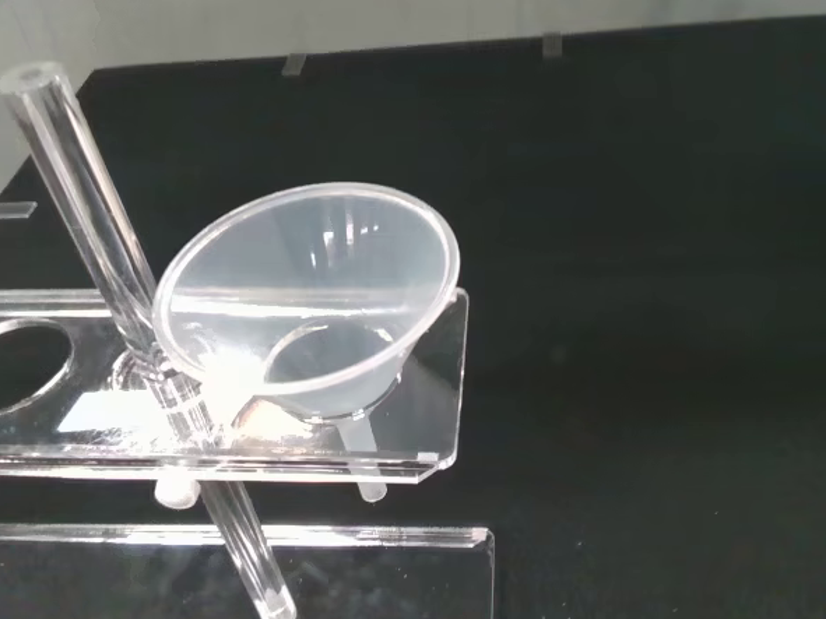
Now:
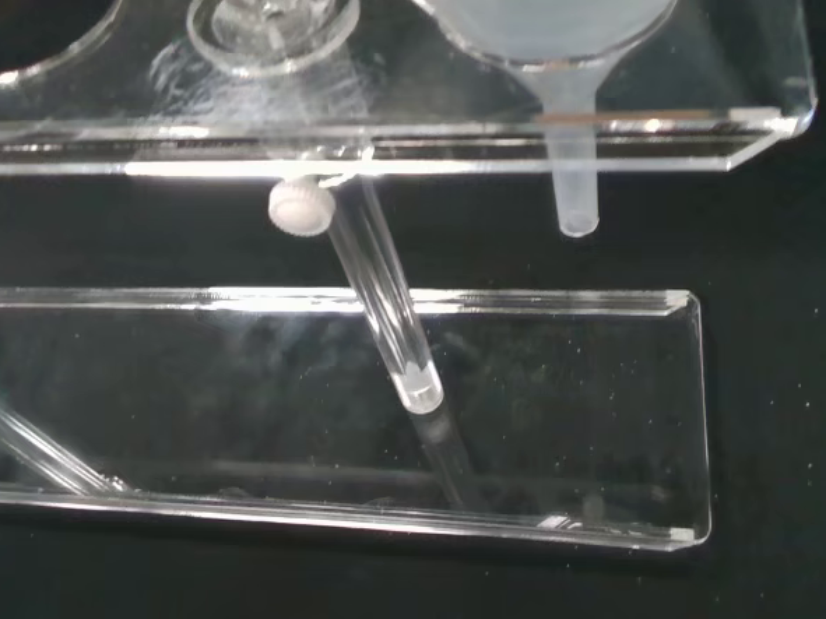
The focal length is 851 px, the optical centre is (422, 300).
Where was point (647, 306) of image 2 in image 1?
[458, 540]
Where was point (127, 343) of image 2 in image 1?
[43, 571]
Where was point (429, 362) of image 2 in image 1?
[283, 589]
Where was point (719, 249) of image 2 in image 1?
[513, 494]
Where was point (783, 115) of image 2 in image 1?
[439, 457]
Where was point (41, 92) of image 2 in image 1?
[14, 425]
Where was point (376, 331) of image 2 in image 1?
[239, 567]
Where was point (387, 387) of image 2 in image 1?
[252, 610]
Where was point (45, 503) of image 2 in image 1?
out of view
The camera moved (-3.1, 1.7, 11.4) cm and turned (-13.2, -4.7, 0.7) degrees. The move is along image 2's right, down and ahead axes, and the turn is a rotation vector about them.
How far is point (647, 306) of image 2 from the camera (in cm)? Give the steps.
In image 1: (458, 540)
Lens distortion: small
Corrected for the turn = (458, 540) rotated by (13.2, 4.7, -0.7) degrees = (528, 338)
Disparity in x = 528 − 647 = -119 px
Pixels from centre = 528 − 422 = 106 px
Depth = (focal length × move right − pixels from centre × move ahead) / disparity = (851 × (-3.1) − 106 × 11.4) / (-119) = (-2638.1 − 1208.4) / (-119) = -3846.5 / (-119) = 32.3 cm
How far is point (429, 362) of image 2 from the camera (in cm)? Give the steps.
In image 1: (283, 589)
Lens distortion: small
Corrected for the turn = (283, 589) rotated by (13.2, 4.7, -0.7) degrees = (361, 382)
Disparity in x = 361 − 429 = -68 px
Pixels from centre = 361 − 422 = -61 px
Depth = (focal length × move right − pixels from centre × move ahead) / disparity = (851 × (-3.1) − (-61) × 11.4) / (-68) = (-2638.1 − (-695.4)) / (-68) = -1942.7 / (-68) = 28.6 cm
